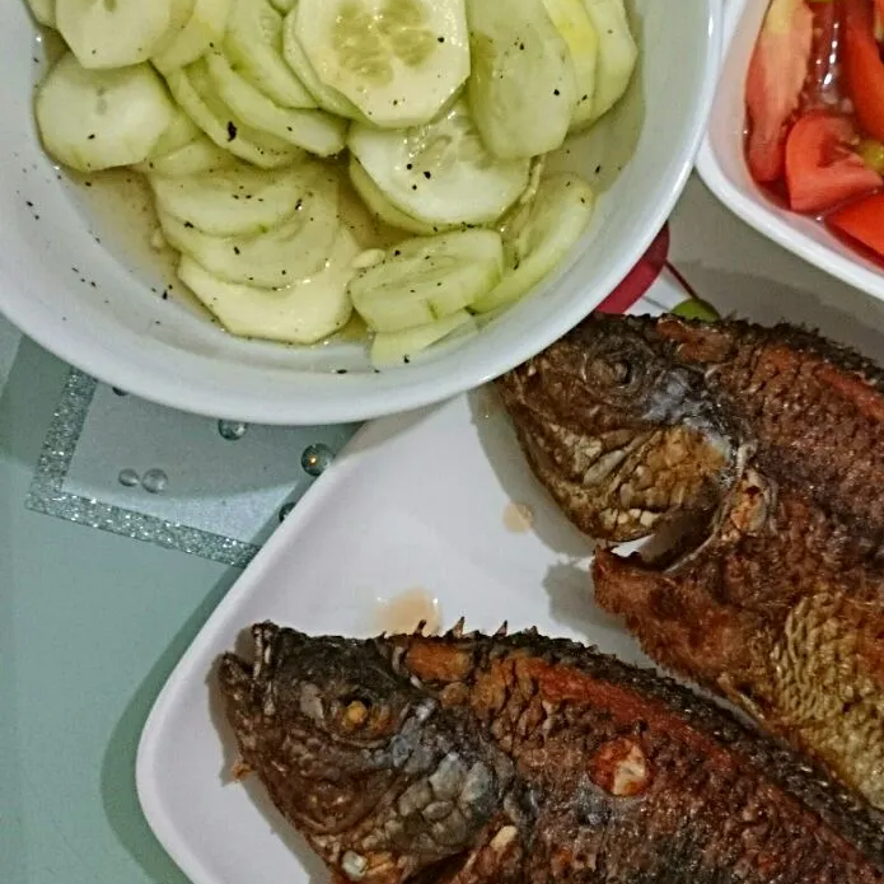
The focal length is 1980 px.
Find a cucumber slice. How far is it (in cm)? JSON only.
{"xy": [518, 65], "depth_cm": 41.2}
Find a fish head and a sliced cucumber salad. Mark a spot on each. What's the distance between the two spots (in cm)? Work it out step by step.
Fish head: pixel (361, 756), depth ≈ 43.8 cm
Sliced cucumber salad: pixel (330, 62), depth ≈ 41.3 cm
Difference across the image ≈ 14.8 cm
Depth difference = 43.8 - 41.3 = 2.5 cm
Distance = √(difference across the image² + depth difference²) = √(14.8² + 2.5²) = 15.0 cm
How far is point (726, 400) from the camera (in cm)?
45.8
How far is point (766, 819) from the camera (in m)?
0.441
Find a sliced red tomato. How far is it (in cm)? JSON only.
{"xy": [779, 66], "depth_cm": 46.0}
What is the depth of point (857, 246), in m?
0.464
